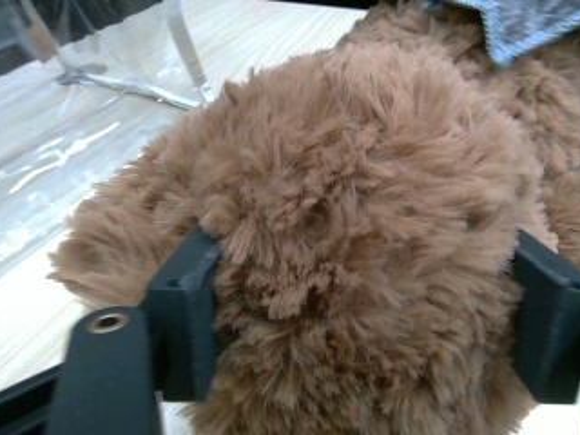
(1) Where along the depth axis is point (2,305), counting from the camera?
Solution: 0.216 meters
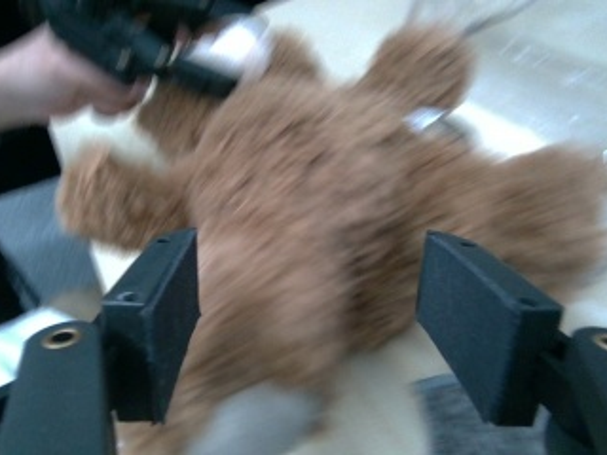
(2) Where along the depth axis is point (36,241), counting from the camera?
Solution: 1.383 meters
